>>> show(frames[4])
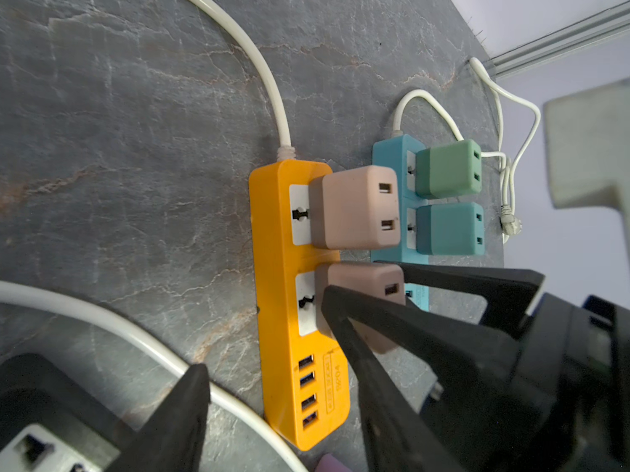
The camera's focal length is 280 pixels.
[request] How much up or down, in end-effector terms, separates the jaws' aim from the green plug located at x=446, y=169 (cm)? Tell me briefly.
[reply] That's 1.4cm up, gripper frame.
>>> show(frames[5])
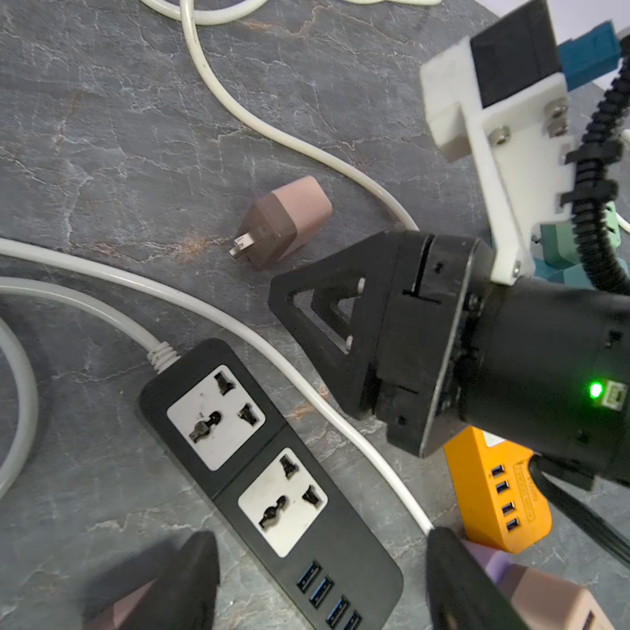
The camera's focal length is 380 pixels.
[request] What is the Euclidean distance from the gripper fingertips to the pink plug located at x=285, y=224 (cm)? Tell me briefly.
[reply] The pink plug located at x=285, y=224 is 15.6cm away.
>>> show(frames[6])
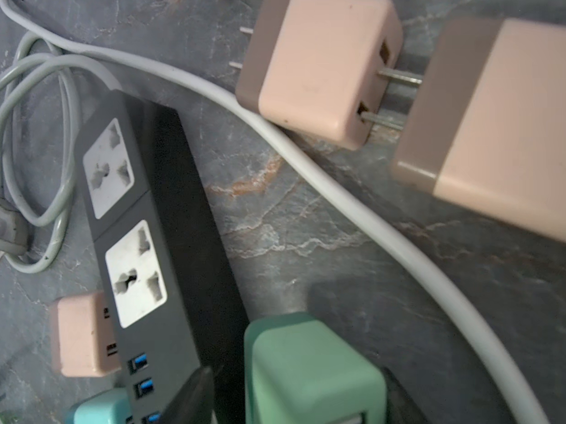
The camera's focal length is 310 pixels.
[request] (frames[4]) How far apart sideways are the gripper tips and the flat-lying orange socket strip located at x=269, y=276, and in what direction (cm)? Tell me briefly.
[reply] About 0.3cm to the left.
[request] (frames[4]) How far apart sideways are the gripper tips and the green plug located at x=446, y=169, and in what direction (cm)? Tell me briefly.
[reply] I'd say 14.6cm to the right.
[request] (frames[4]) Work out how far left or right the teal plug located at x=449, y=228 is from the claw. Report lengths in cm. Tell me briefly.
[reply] For the teal plug located at x=449, y=228: 14.4cm to the right.
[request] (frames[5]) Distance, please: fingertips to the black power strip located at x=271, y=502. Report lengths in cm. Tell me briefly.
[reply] I'd put it at 9.2cm.
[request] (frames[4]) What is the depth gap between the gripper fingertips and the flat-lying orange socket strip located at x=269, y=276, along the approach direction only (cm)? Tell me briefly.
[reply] Approx. 7.7cm.
